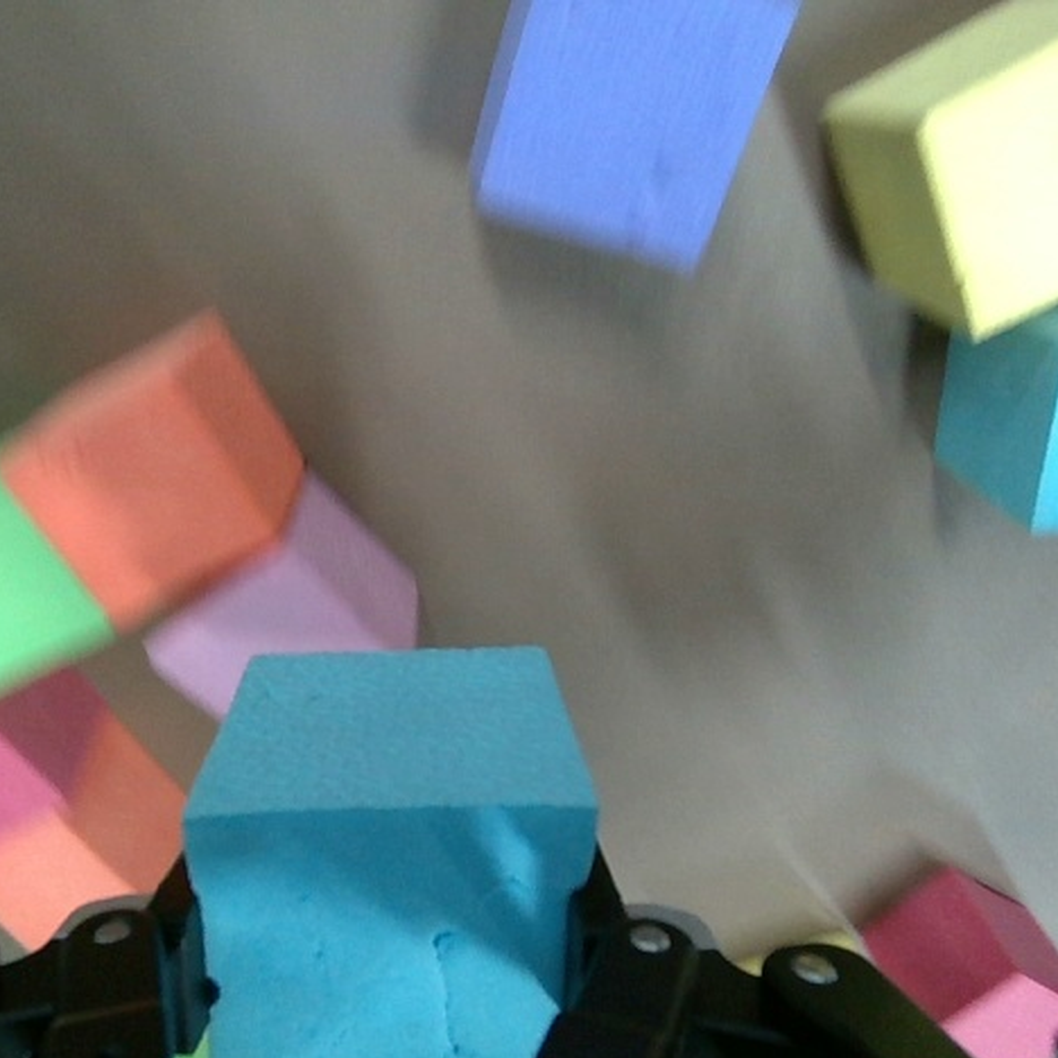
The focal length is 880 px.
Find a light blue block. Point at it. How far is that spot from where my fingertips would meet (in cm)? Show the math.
Where the fingertips would meet: at (399, 883), depth ≈ 16.4 cm
Light blue block: at (394, 812), depth ≈ 12.1 cm
Forward = object depth - fingertip depth = 12.1 - 16.4 = -4.3 cm
Right of the fingertips ≈ 0.2 cm
Down from the fingertips ≈ -2.6 cm
Straight-line distance = sqrt(forward^2 + right^2 + down^2) = sqrt((-4.3)^2 + 0.2^2 + (-2.6)^2) = 5.0 cm
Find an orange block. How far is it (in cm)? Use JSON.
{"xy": [159, 473], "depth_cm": 24.9}
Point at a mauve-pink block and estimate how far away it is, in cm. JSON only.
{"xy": [324, 593], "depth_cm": 26.9}
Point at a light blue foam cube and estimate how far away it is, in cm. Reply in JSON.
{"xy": [1052, 405], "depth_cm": 24.1}
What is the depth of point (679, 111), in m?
0.20
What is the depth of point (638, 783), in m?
0.39
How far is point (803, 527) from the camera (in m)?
0.33
